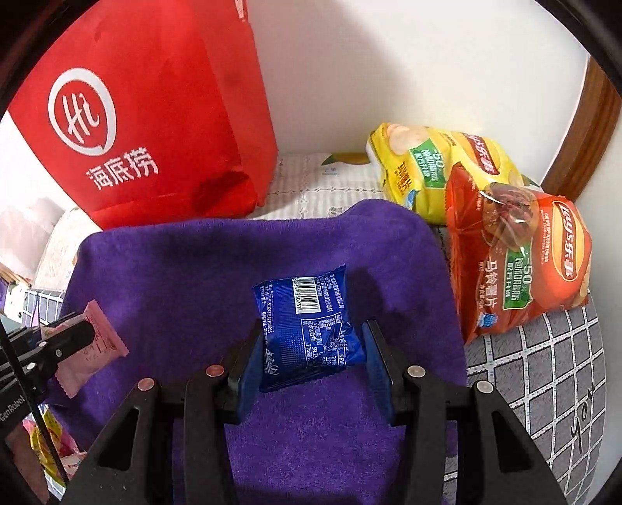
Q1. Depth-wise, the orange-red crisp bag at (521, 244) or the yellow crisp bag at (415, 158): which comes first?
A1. It's the orange-red crisp bag.

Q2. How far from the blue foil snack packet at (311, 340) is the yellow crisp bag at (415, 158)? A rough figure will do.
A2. It comes to 15 centimetres.

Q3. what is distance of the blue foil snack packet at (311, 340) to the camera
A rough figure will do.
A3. Around 10 centimetres.

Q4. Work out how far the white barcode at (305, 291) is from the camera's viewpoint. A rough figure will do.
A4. Approximately 12 centimetres.

